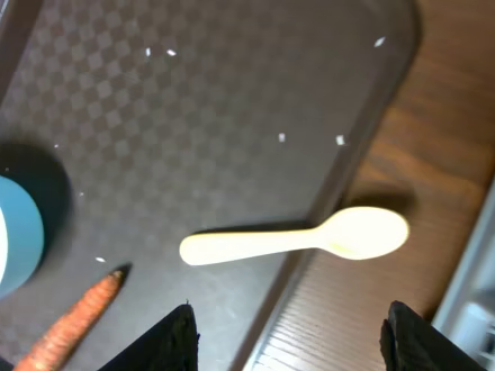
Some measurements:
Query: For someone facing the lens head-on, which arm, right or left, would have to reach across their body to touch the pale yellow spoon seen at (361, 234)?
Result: right
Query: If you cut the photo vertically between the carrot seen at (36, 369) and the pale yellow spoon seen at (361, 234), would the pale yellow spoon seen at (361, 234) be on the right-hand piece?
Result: yes
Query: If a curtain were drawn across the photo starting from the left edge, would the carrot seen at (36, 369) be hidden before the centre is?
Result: yes
